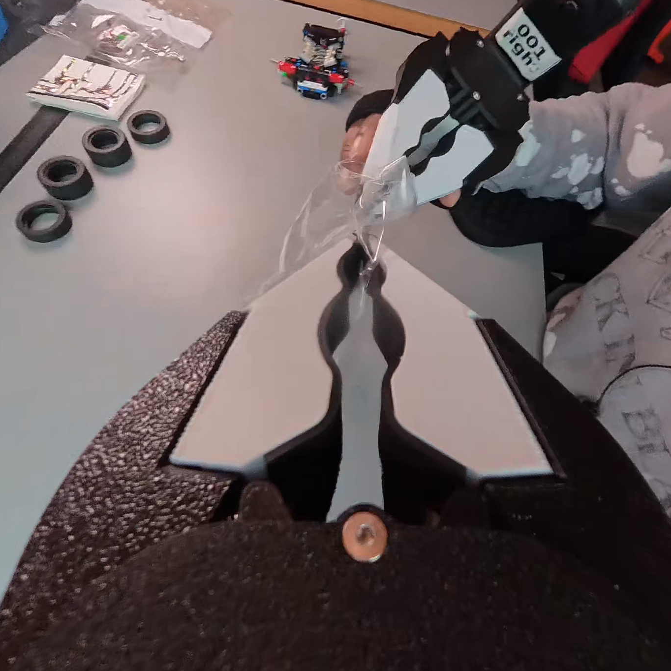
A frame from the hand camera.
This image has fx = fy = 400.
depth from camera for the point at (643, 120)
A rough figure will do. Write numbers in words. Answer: thirty-four centimetres
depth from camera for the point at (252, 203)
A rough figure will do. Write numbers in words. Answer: forty-three centimetres
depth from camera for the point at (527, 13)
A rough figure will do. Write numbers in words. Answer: twenty centimetres
